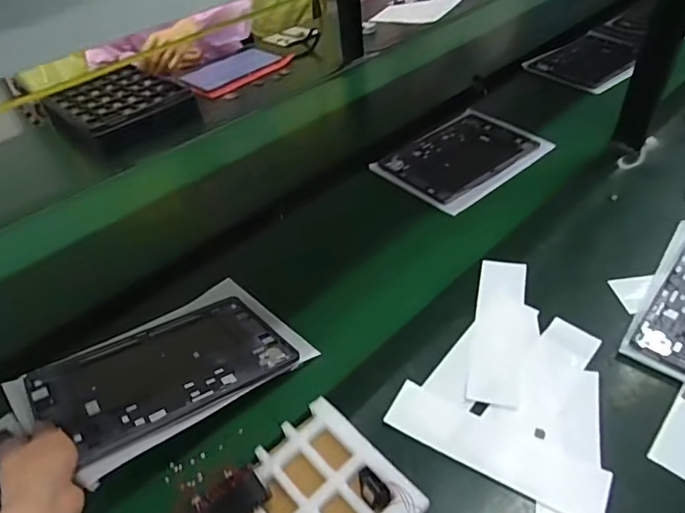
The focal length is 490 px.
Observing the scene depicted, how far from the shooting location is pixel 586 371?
0.542 metres

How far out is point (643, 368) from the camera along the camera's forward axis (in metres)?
0.534

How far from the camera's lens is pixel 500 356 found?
1.856 ft

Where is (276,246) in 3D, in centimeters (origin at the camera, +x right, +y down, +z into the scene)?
(-10.3, -1.4, 77.7)

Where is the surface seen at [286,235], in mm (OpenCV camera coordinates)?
(-89, -32, 784)

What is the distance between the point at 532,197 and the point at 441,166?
171 millimetres

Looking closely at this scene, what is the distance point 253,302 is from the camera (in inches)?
25.81

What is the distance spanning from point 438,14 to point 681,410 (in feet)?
4.290

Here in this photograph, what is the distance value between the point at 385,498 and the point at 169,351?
0.293m

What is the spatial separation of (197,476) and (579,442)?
37.2 cm

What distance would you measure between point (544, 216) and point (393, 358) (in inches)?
13.26

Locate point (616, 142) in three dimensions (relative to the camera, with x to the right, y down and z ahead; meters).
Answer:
(0.470, -0.195, 0.839)

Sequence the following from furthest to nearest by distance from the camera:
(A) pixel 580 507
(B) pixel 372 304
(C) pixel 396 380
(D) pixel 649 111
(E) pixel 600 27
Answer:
1. (E) pixel 600 27
2. (D) pixel 649 111
3. (B) pixel 372 304
4. (C) pixel 396 380
5. (A) pixel 580 507

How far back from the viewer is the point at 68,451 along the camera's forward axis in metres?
0.413

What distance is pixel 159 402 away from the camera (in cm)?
50.2

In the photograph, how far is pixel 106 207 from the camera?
123.7cm

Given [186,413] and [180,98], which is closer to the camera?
[186,413]

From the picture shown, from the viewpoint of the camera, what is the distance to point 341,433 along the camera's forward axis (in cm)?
48.6

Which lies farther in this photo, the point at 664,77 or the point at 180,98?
the point at 180,98

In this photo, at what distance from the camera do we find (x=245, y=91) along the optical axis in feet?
3.774

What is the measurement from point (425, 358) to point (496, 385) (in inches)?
3.27

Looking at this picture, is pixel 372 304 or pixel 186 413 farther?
pixel 372 304

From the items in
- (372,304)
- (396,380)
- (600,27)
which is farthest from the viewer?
(600,27)
